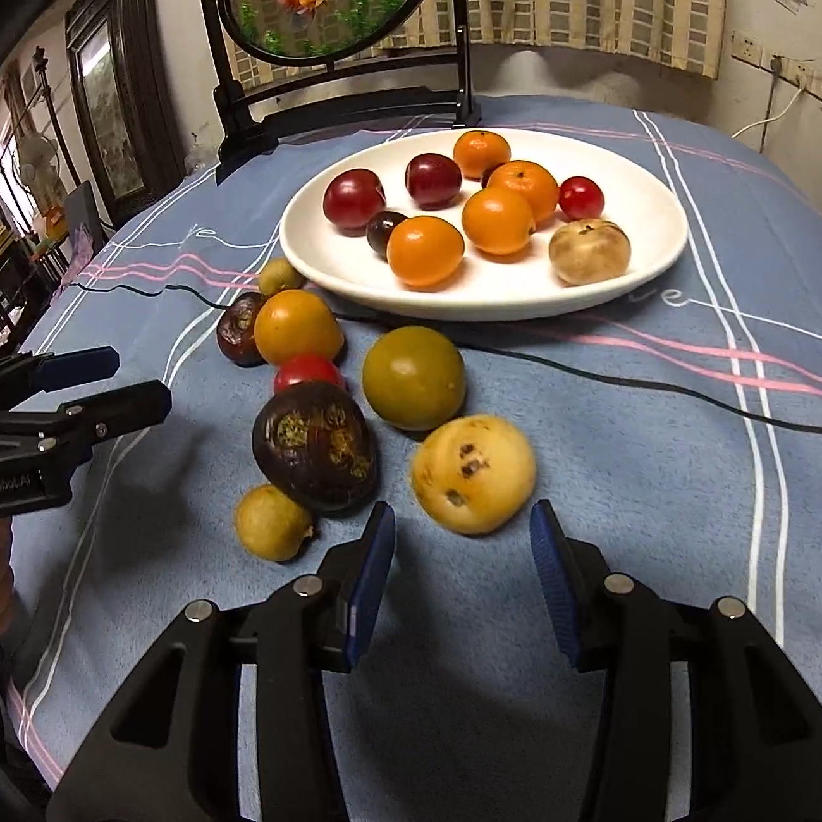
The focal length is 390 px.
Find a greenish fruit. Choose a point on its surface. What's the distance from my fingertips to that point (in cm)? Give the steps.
Where the fingertips would meet: pixel (468, 519), depth ≈ 12.9 cm
Greenish fruit: pixel (414, 379), depth ≈ 12.9 cm
Ahead = object depth - fingertip depth = 12.9 - 12.9 = 0.0 cm
Right of the fingertips ≈ -1.8 cm
Down from the fingertips ≈ -4.8 cm
Straight-line distance = sqrt(ahead^2 + right^2 + down^2) = sqrt(0.0^2 + (-1.8)^2 + (-4.8)^2) = 5.1 cm
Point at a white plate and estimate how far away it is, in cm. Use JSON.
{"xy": [654, 195], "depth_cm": 21.0}
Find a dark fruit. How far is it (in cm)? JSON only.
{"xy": [314, 447], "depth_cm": 11.2}
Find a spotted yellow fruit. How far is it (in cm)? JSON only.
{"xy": [473, 472], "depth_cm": 10.6}
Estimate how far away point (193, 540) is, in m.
0.126
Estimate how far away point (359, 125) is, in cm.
41.7
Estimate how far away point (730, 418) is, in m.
0.137
